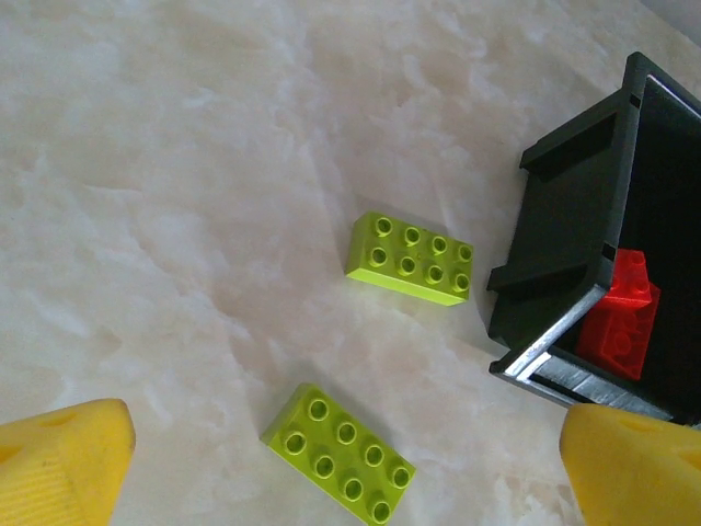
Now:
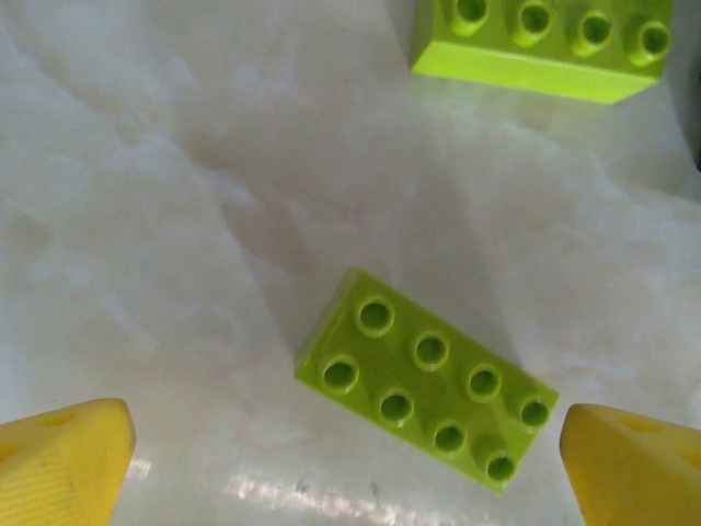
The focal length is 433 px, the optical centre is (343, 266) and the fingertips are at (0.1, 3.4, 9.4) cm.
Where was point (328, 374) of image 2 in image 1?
[288, 442]
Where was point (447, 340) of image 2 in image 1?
[356, 428]
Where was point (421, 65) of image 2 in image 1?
[351, 274]
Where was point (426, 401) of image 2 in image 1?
[341, 465]
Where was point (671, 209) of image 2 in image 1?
[480, 367]
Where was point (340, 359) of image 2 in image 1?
[296, 434]
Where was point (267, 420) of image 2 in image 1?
[235, 483]
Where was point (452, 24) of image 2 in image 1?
[369, 261]
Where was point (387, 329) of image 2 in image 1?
[324, 418]
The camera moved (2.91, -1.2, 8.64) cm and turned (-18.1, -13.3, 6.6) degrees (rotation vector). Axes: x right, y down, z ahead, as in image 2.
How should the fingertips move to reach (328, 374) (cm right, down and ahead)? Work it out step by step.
In image 1: (288, 442)
Lens distortion: small
Without the rotation = (288, 442) rotated by (18.1, 13.3, -6.6) degrees = (401, 295)
Shift in y = 295 − 374 = -79 px
Pixels from centre = 295 − 266 = 29 px
Depth = (focal length × move down − pixels from centre × move ahead) ÷ shift = (433 × (-1.2) − 29 × 8.64) ÷ (-79) = (-519.6 − 250.56) ÷ (-79) = -770.16 ÷ (-79) = 9.7 cm
Right of the camera = (x − centre x) × depth ÷ focal length = (328 − 343) × 9.7 ÷ 433 = -0.3 cm
Down from the camera = (y − centre y) × depth ÷ focal length = (374 − 266) × 9.7 ÷ 433 = 2.4 cm
Offset = (right, down, depth) − fingertips = (-0.3, 2.4, 9.7) − (0.1, 3.4, 9.4) = (-0.4, -1.0, 0.3) cm
Between the fingers? maybe
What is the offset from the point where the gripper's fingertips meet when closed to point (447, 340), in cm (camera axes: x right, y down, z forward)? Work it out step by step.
In image 1: (356, 428)
Lens distortion: small
Without the rotation = (356, 428) rotated by (18.1, 13.3, -6.6) degrees = (466, 279)
Shift in y = 279 − 340 = -61 px
Pixels from centre = 279 − 266 = 13 px
Depth = (focal length × move down − pixels from centre × move ahead) ÷ shift = (433 × (-1.2) − 13 × 8.64) ÷ (-61) = (-519.6 − 112.32) ÷ (-61) = -631.92 ÷ (-61) = 10.4 cm
Right of the camera = (x − centre x) × depth ÷ focal length = (447 − 343) × 10.4 ÷ 433 = 2.5 cm
Down from the camera = (y − centre y) × depth ÷ focal length = (340 − 266) × 10.4 ÷ 433 = 1.8 cm
Offset = (right, down, depth) − fingertips = (2.5, 1.8, 10.4) − (0.1, 3.4, 9.4) = (2.4, -1.6, 1.0) cm
Between the fingers? no
